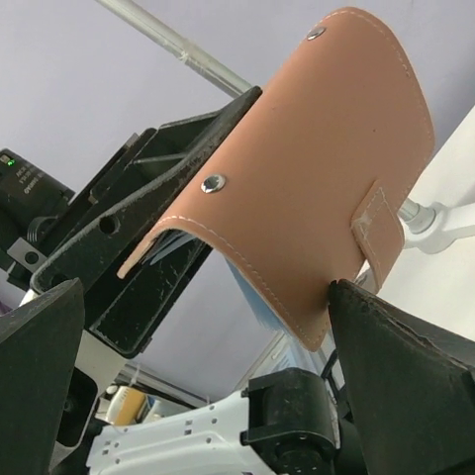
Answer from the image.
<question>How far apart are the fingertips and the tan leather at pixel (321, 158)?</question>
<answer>5.8 cm</answer>
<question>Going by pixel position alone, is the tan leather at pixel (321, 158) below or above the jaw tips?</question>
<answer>above</answer>
